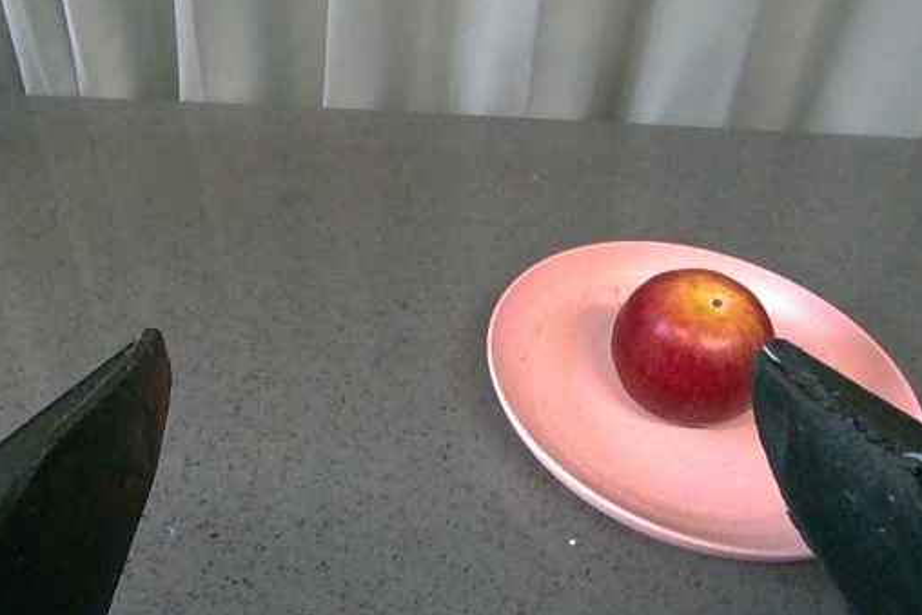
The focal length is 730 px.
Should a planner that only sees the left half of the picture be able to grasp the apple? Format: JSON
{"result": "no"}
To push the apple off the farther of the photo's left and right edges, which side of it do I poke, right or left? Format: JSON
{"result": "right"}
